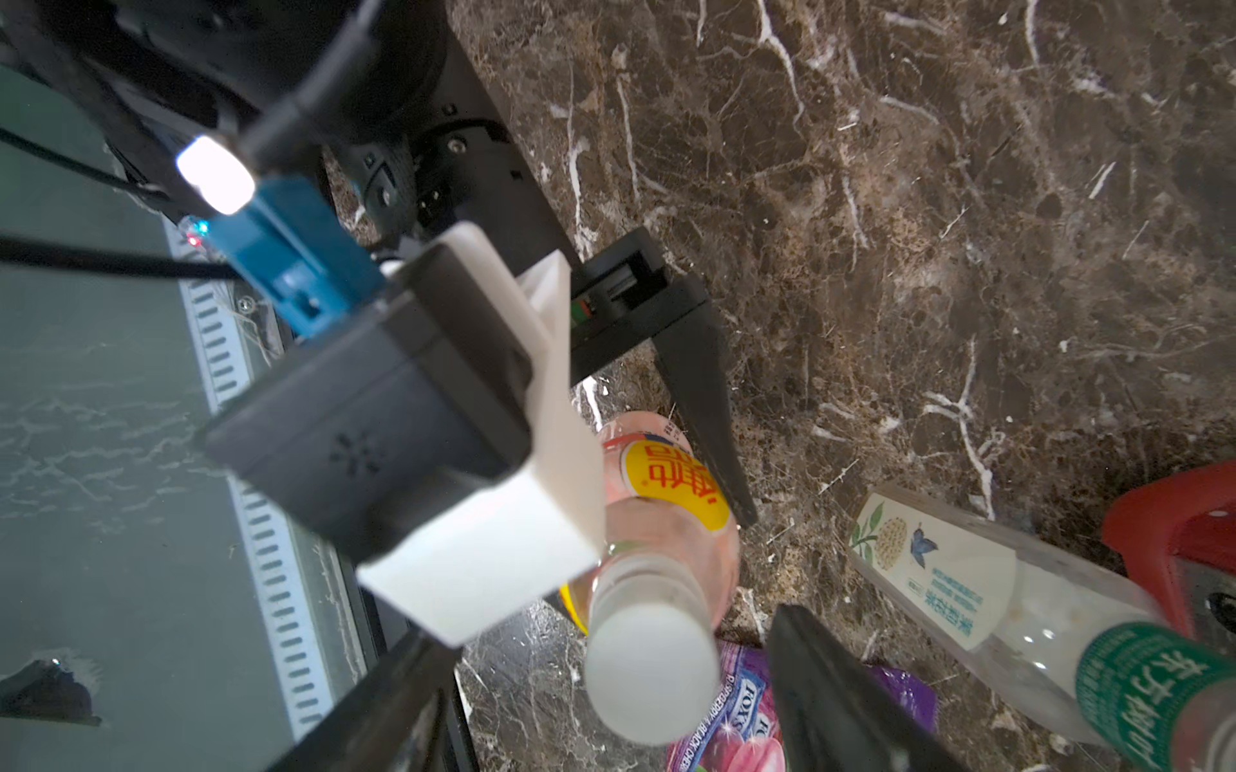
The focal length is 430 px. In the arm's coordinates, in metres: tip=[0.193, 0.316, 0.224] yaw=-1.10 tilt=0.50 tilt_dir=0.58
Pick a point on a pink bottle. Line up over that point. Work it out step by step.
Pink bottle: at (649, 606)
Spot straight below the gripper: (619, 630)
Gap right in the image ≈ 0.006 m
Gap up in the image ≈ 0.010 m
Image right, in the arm's axes = (cos(yaw), sin(yaw)) = (cos(-1.10), sin(-1.10)) = (0.454, -0.891)
Image up, in the arm's axes = (-sin(yaw), cos(yaw)) = (0.891, 0.454)
Move = gap right * image right + gap up * image up = 0.006 * (0.454, -0.891) + 0.010 * (0.891, 0.454) = (0.012, -0.001) m
Target = tip + move = (0.193, 0.316) + (0.012, -0.001) = (0.205, 0.315) m
Length of the move = sqrt(0.012^2 + (-0.001)^2) = 0.012 m
Lined up before the move (within 0.02 m)? 0.012 < 0.02, so yes
